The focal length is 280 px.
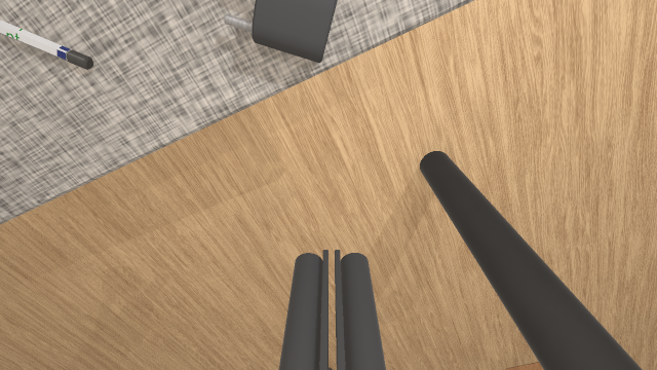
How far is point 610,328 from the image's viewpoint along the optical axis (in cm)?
123.4

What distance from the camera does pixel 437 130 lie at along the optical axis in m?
0.810

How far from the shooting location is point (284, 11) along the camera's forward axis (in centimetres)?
12.4

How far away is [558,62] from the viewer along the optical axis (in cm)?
71.9

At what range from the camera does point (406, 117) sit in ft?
2.604

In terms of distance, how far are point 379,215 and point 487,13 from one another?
24.46 inches

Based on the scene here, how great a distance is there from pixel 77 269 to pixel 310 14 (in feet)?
4.721

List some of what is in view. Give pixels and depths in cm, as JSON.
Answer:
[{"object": "plug", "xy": [291, 26], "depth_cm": 12.7}]

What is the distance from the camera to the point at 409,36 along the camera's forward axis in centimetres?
69.5

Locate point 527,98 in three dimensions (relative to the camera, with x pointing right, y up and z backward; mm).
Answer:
(540, 236, -764)

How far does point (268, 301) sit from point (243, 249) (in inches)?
11.55

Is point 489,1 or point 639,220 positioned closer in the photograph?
point 489,1

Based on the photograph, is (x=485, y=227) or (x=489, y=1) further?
(x=489, y=1)

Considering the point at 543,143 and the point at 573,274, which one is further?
the point at 573,274

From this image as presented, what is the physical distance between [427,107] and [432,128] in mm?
66

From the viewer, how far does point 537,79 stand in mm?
740

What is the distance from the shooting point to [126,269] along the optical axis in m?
1.097

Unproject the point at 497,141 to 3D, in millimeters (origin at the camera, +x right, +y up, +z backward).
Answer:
(496, 128, -824)
